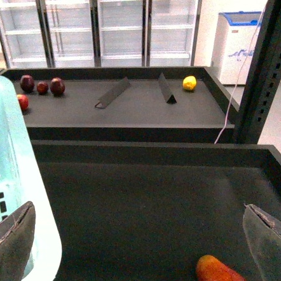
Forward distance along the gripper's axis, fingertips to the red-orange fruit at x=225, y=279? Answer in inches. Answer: Around 7.6 inches forward.
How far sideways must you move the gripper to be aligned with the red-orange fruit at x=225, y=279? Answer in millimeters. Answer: It comes to 177 millimeters to the right.
